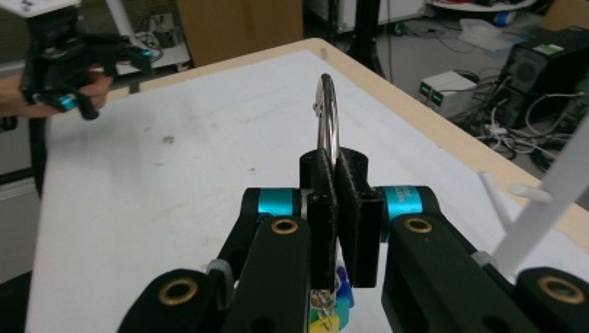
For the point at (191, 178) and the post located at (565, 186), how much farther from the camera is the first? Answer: 24.1 centimeters
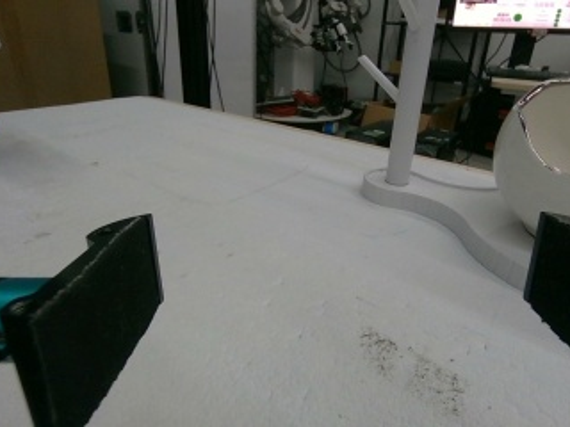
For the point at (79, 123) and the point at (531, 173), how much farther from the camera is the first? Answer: 32.2 centimeters
